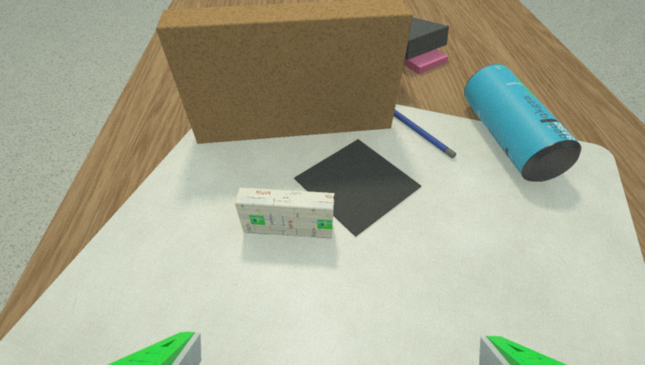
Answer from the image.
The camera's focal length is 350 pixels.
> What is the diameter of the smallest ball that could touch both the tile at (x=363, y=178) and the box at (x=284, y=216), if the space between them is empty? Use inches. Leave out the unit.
0.2
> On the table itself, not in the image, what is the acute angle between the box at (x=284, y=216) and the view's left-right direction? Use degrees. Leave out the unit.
4
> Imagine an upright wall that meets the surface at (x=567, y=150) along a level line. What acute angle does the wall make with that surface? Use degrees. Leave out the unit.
1
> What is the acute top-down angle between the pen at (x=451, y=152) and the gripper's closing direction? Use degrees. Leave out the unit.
53
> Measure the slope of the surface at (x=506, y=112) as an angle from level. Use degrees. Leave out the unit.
51
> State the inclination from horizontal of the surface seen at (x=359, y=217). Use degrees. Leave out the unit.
0
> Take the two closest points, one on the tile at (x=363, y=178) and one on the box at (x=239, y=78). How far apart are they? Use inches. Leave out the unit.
0.5
